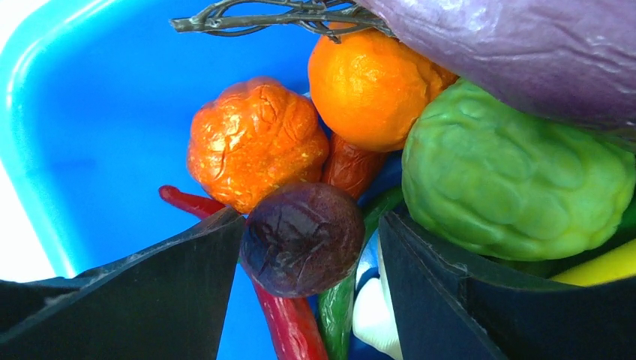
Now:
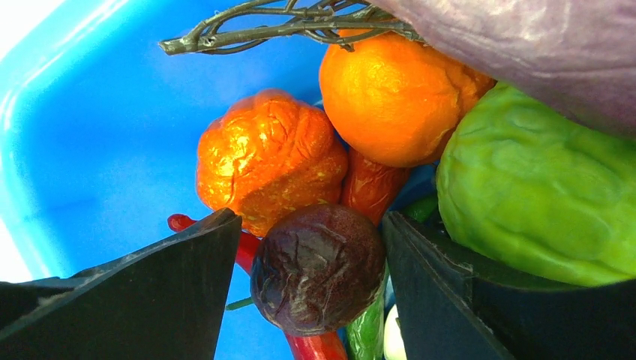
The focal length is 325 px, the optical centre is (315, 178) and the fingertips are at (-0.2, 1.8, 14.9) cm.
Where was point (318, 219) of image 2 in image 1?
[302, 198]
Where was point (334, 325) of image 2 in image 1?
[307, 292]
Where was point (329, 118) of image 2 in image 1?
[315, 104]
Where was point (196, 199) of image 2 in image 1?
[186, 172]
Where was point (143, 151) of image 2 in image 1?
[139, 123]
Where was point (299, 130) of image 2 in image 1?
[287, 113]
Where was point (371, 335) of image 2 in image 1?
[341, 311]
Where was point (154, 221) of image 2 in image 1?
[147, 189]
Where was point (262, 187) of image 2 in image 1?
[249, 164]
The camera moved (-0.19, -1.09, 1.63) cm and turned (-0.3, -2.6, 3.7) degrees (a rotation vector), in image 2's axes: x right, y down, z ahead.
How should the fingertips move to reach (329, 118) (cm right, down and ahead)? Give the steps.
Same point in image 1: (315, 104)
Lens distortion: small
Without the rotation = (315, 104) rotated by (0.3, 2.6, -3.7) degrees = (325, 102)
Parallax in y = 102 − 118 = -16 px
Pixels from centre = 102 − 178 = -76 px
Depth = (focal length × move down − pixels from centre × move ahead) ÷ parallax = (325 × (-1.09) − (-76) × 1.63) ÷ (-16) = (-354.25 − (-123.88)) ÷ (-16) = -230.37 ÷ (-16) = 14.4 cm
Right of the camera = (x − centre x) × depth ÷ focal length = (329 − 315) × 14.4 ÷ 325 = 0.6 cm
Down from the camera = (y − centre y) × depth ÷ focal length = (118 − 178) × 14.4 ÷ 325 = -2.7 cm
From the fingertips = (right, down, depth) − fingertips = (0.6, -2.7, 14.4) − (-0.2, 1.8, 14.9) = (0.8, -4.5, -0.5) cm
Would closing now pinch that exact spot? no
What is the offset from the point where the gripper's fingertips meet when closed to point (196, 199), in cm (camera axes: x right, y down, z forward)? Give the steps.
Same point in image 1: (186, 172)
Lens distortion: small
Without the rotation = (186, 172) rotated by (0.3, 2.6, -3.7) degrees = (203, 178)
Parallax in y = 178 − 199 = -21 px
Pixels from centre = 178 − 178 = 0 px
Depth = (focal length × move down − pixels from centre × move ahead) ÷ parallax = (325 × (-1.09) − 0 × 1.63) ÷ (-21) = (-354.25 − 0) ÷ (-21) = -354.25 ÷ (-21) = 16.9 cm
Right of the camera = (x − centre x) × depth ÷ focal length = (196 − 315) × 16.9 ÷ 325 = -6.2 cm
Down from the camera = (y − centre y) × depth ÷ focal length = (199 − 178) × 16.9 ÷ 325 = 1.1 cm
From the fingertips = (right, down, depth) − fingertips = (-6.2, 1.1, 16.9) − (-0.2, 1.8, 14.9) = (-6.0, -0.7, 2.0) cm
Would closing now pinch that exact spot? no
